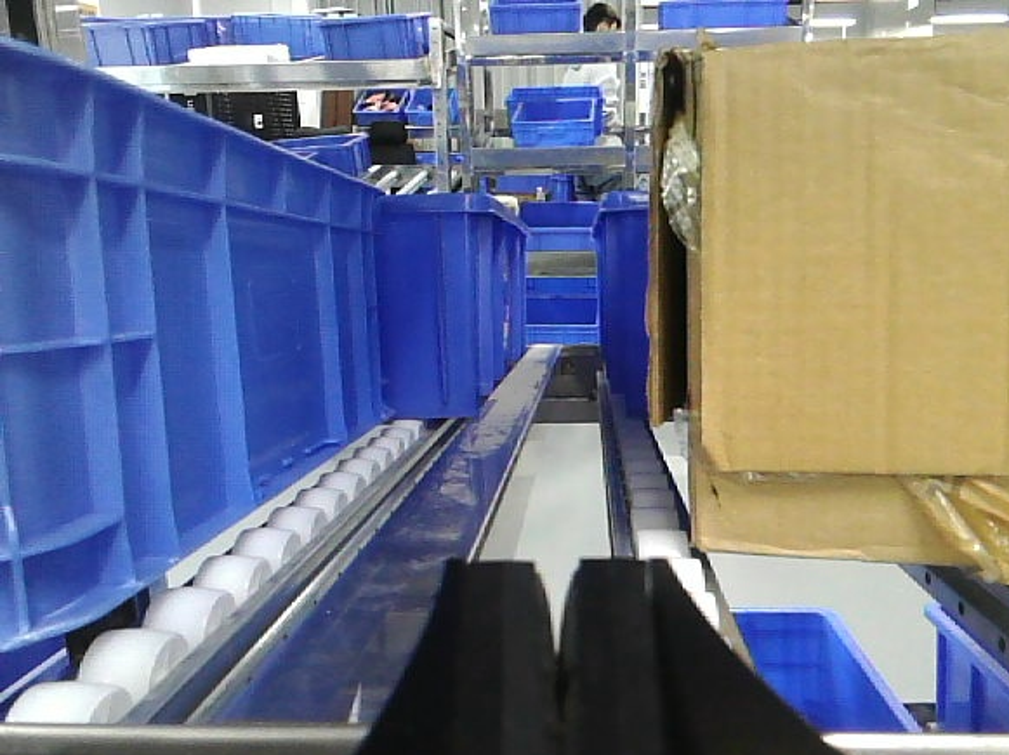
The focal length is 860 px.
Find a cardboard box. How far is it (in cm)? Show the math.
Location: (886, 280)
Opposite edges: (896, 39), (896, 563)
Size in pixels = 563 - 39 = 524 px
Physical size ~ 19.6 cm
Distance = focal length * physical size / size in pixels = 860 * 19.6 / 524 = 32.2 cm
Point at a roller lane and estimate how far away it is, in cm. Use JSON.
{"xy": [263, 575], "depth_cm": 34.0}
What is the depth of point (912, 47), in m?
0.306
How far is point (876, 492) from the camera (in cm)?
33.1
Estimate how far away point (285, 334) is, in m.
0.435
